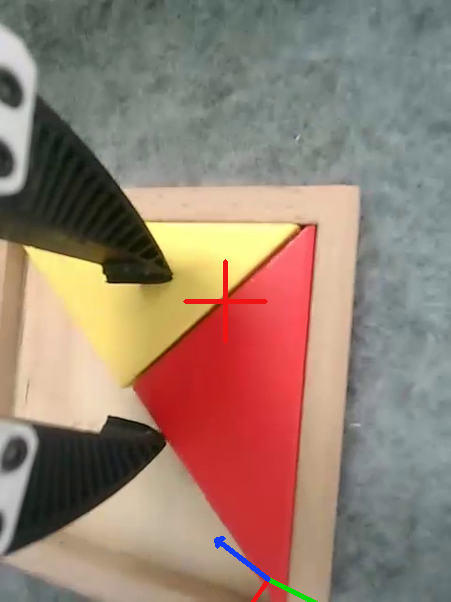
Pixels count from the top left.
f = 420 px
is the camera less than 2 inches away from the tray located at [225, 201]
No.
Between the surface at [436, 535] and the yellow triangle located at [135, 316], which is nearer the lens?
surface at [436, 535]
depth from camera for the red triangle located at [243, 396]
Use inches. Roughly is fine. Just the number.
5
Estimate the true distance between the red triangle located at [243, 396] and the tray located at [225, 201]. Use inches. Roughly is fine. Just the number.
2
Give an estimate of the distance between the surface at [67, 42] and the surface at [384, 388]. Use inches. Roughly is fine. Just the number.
6
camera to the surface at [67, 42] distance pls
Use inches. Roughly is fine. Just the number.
6
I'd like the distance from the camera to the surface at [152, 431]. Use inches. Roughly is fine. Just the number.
5
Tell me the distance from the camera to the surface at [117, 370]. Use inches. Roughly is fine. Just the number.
5
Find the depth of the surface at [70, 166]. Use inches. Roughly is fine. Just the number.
3
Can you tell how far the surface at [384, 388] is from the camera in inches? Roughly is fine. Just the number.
4
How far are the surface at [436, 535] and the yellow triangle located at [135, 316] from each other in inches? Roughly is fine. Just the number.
4
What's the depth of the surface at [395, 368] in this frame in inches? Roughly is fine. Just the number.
4
